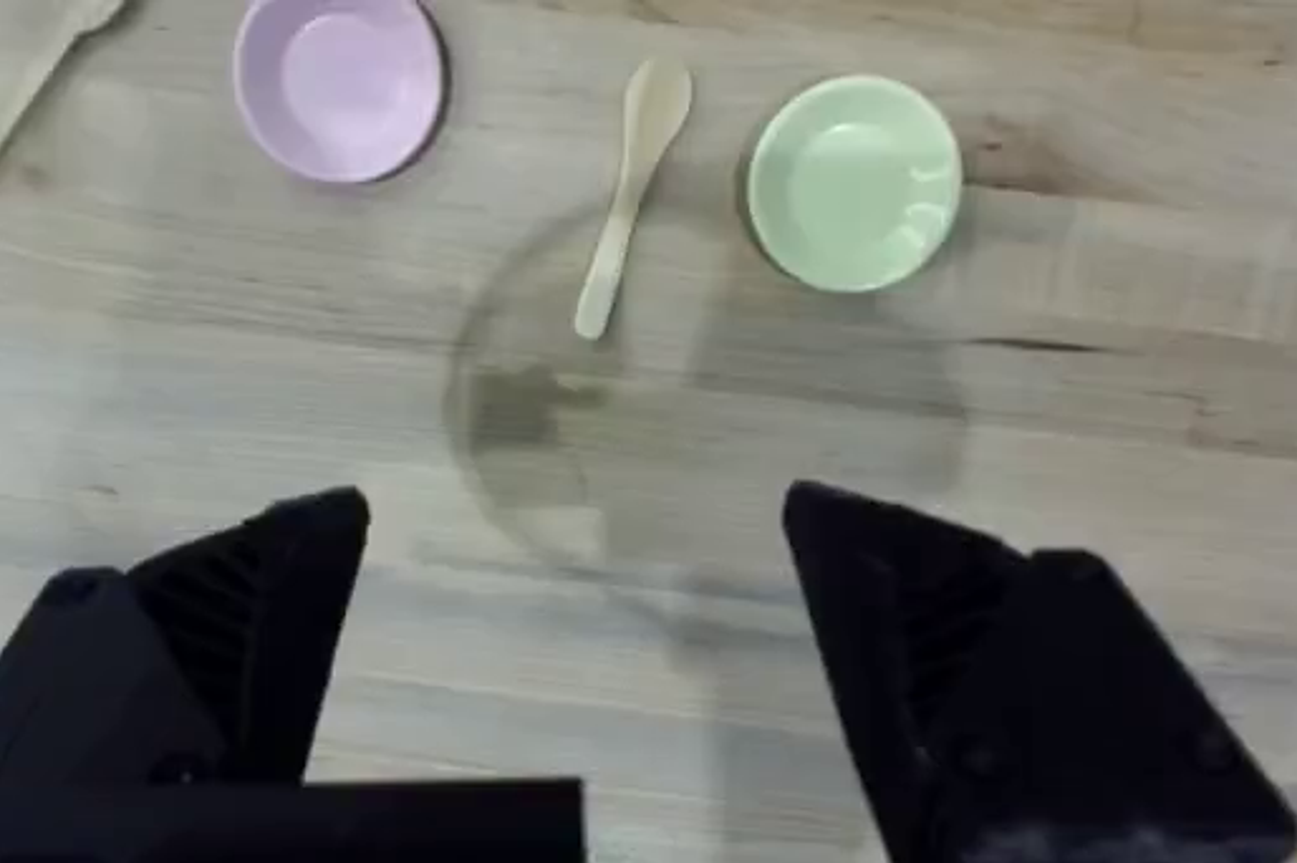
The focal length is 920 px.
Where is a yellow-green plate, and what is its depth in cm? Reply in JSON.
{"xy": [851, 177], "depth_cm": 35.0}
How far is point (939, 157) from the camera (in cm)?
34.3
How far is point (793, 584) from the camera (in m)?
0.388
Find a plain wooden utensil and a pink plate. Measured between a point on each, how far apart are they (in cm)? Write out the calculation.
Plain wooden utensil: pixel (627, 190), depth ≈ 35.8 cm
Pink plate: pixel (341, 84), depth ≈ 35.1 cm
Difference across the image ≈ 11.5 cm
Depth difference = 35.8 - 35.1 = 0.7 cm
Total distance = sqrt(difference across the image^2 + depth difference^2) = sqrt(11.5^2 + 0.7^2) = 11.5 cm
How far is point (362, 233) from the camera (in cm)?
36.7
